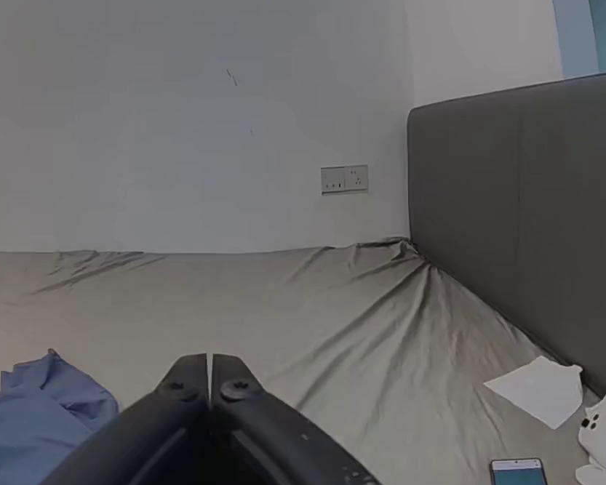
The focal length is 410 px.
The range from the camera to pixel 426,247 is 136.4 cm.
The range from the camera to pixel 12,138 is 133.3 cm.
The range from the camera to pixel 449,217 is 115.2 cm.
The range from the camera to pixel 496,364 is 72.2 cm.
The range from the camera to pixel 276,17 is 134.3 cm.
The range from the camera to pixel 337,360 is 78.3 cm.
